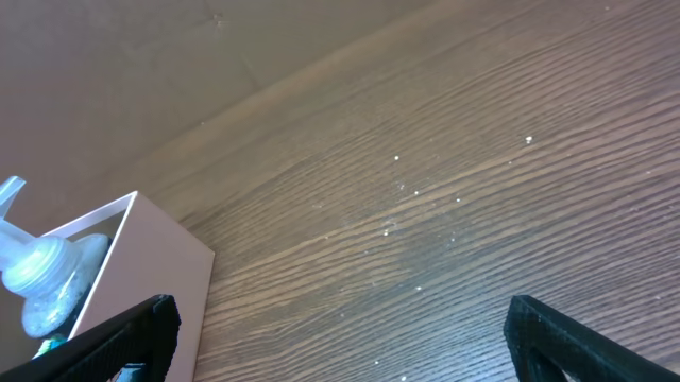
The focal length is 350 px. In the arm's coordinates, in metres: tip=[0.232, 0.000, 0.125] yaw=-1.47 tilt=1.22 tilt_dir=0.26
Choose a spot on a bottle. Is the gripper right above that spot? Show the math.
Bottle: pixel (43, 270)
Where the gripper would land: below the picture
Error right in the picture ≈ -0.225 m
Error up in the picture ≈ 0.077 m
Picture right, in the arm's axes = (cos(yaw), sin(yaw)) = (cos(-1.47), sin(-1.47)) = (0.101, -0.995)
Picture up, in the arm's axes = (-sin(yaw), cos(yaw)) = (0.995, 0.101)
Move = error right * picture right + error up * picture up = -0.225 * (0.101, -0.995) + 0.077 * (0.995, 0.101) = (0.054, 0.232) m
Goal = tip + move = (0.232, 0.000) + (0.054, 0.232) = (0.286, 0.232) m
Length of the move = sqrt(0.054^2 + 0.232^2) = 0.238 m
Lined up (within 0.02 m)? 0.238 >= 0.02, so no
